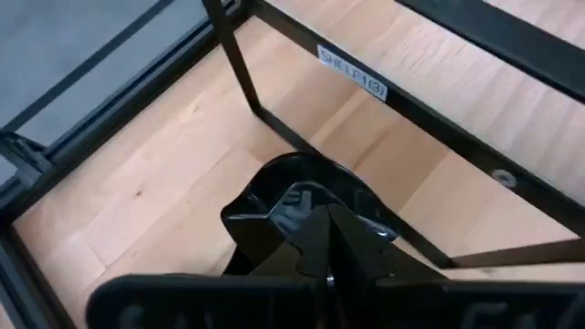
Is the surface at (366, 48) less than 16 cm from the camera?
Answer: no
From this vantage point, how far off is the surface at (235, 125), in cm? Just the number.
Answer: 27.2
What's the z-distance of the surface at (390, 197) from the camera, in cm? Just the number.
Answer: 23.5
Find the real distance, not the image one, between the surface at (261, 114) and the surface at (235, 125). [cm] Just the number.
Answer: 2.6
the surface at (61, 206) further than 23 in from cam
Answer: no
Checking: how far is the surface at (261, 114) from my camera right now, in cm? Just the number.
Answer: 27.4
